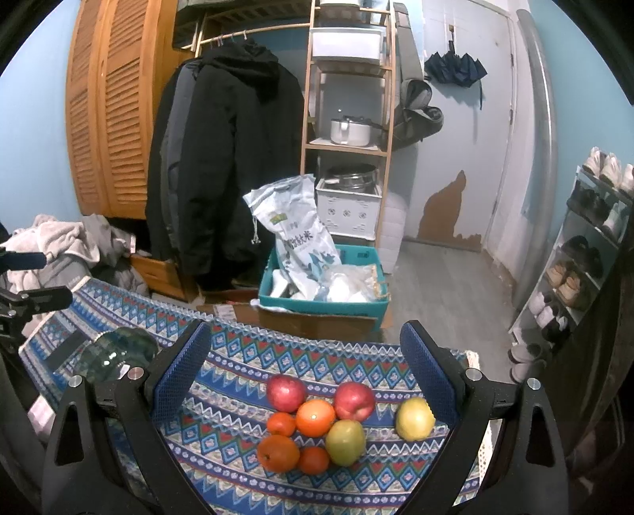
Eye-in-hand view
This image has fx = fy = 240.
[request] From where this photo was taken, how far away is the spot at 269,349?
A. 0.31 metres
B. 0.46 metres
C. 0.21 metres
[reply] B
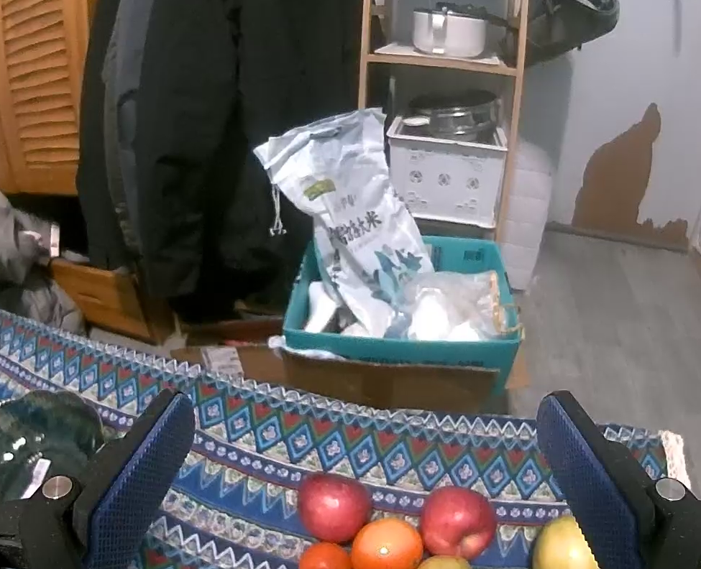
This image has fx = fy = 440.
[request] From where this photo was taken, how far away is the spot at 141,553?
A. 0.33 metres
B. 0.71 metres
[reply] A
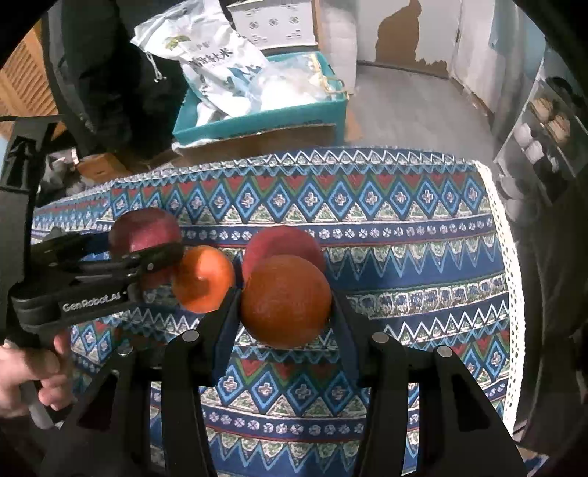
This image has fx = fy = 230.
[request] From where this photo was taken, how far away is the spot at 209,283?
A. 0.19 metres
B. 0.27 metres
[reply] A
